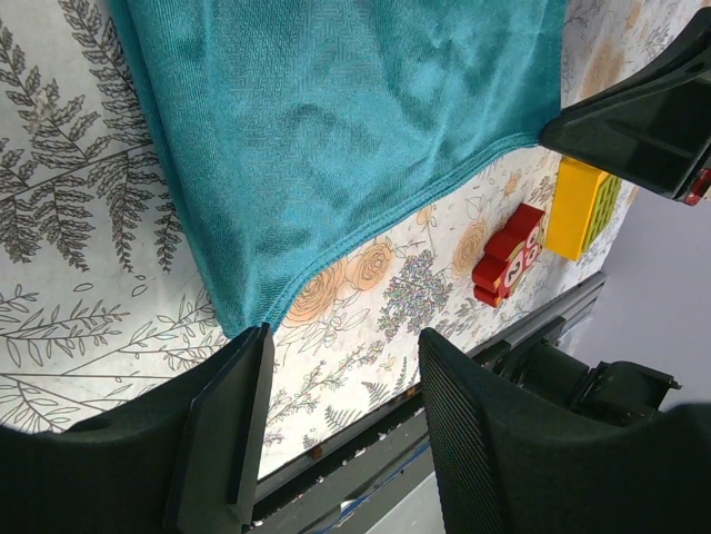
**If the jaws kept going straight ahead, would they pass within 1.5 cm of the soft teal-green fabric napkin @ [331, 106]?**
No

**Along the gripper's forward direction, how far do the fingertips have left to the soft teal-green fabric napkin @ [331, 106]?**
7.1 cm

